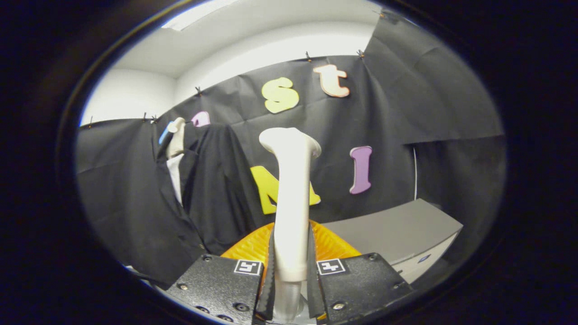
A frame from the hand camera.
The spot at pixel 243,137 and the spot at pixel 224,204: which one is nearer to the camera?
spot at pixel 224,204
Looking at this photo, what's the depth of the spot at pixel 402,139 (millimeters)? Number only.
605
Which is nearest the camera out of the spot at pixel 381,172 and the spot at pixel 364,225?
spot at pixel 364,225
